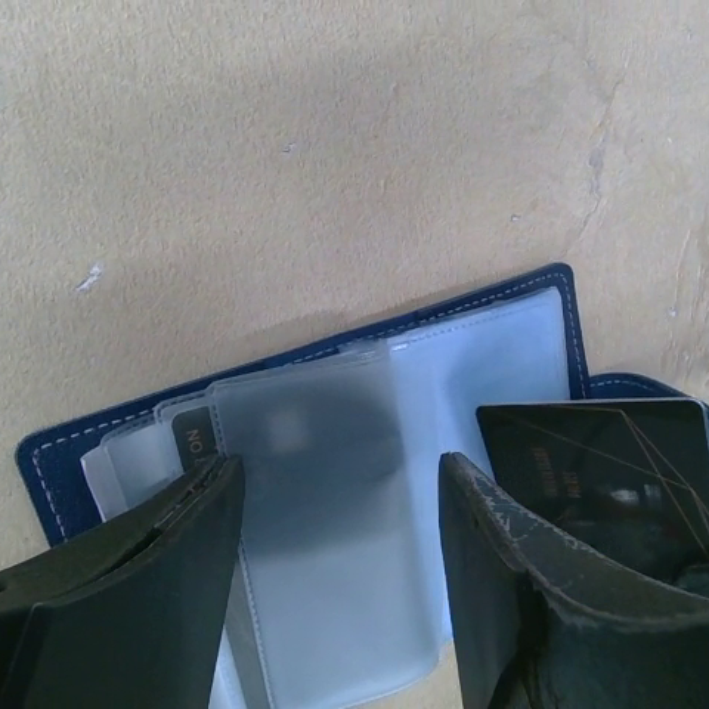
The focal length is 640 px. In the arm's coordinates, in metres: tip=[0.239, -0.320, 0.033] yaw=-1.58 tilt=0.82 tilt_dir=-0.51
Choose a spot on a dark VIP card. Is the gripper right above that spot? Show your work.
Dark VIP card: pixel (603, 464)
Spot straight below the gripper: (317, 454)
Offset right in the image ≈ 0.061 m
Offset up in the image ≈ -0.001 m
Image right, in the arm's axes = (cos(yaw), sin(yaw)) = (cos(-1.58), sin(-1.58)) = (-0.009, -1.000)
Image up, in the arm's axes = (-sin(yaw), cos(yaw)) = (1.000, -0.009)
Move = offset right × image right + offset up × image up = 0.061 × (-0.009, -1.000) + (-0.001) × (1.000, -0.009) = (-0.002, -0.061) m
New position = tip + move = (0.239, -0.320) + (-0.002, -0.061) = (0.237, -0.381) m
Length of the move = √((-0.002)² + (-0.061)²) = 0.061 m
Lined up (within 0.02 m)? 0.061 ≥ 0.02, so no
